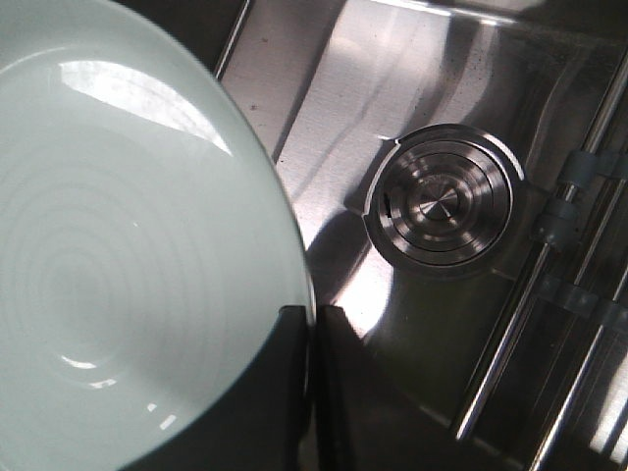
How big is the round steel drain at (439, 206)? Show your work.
Physical span ≈ 12.2 cm
Edge pixels: (421, 265), (466, 126)
Span in pixels = sqrt((466 - 421)^2 + (265 - 126)^2) = 146 px
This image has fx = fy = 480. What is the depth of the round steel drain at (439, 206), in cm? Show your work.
Distance from the camera = focal length * physical span / span in pixels = 480 * 12.2 / 146 = 40.1 cm
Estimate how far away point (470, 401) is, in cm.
35.6
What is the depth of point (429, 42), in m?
0.43
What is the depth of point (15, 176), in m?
0.16
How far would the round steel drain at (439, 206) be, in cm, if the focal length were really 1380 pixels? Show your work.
Distance from the camera = focal length * physical span / span in pixels = 1380 * 12.2 / 146 = 115.3 cm
